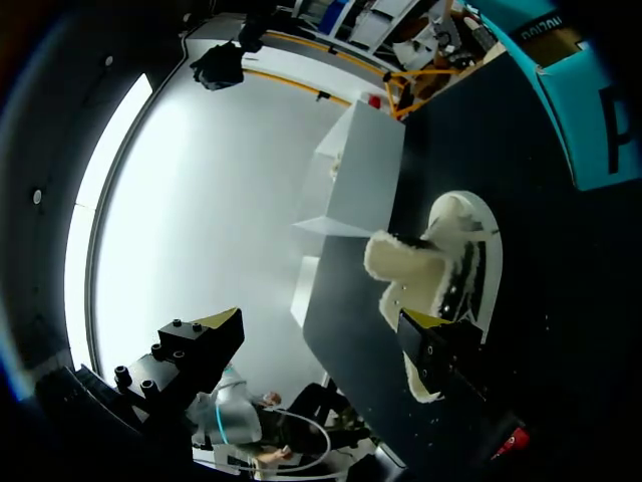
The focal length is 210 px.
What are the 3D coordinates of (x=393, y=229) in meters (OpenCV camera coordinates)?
(0.145, -0.018, 0.414)

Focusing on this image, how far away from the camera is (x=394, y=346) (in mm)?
305

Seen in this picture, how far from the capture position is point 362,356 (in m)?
0.376

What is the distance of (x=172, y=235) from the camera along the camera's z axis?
137.1cm

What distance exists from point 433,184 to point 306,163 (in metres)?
1.519

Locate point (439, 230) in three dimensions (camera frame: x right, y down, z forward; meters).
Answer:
(0.115, -0.008, 0.184)

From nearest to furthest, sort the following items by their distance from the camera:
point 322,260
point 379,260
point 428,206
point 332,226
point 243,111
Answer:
point 379,260, point 428,206, point 332,226, point 322,260, point 243,111

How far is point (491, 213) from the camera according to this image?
0.618 ft

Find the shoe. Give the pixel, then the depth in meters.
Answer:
(446,256), 0.173 meters

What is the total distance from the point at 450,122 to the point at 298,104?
179.6 centimetres

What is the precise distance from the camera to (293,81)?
1151 millimetres

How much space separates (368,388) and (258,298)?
53.79 inches

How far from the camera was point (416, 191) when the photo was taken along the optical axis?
1.209 ft

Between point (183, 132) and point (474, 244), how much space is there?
6.744 ft

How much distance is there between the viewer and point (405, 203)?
1.297ft

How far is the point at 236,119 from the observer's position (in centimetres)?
153.2

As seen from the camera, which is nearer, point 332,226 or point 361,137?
point 361,137

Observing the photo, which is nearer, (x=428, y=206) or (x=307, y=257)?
(x=428, y=206)
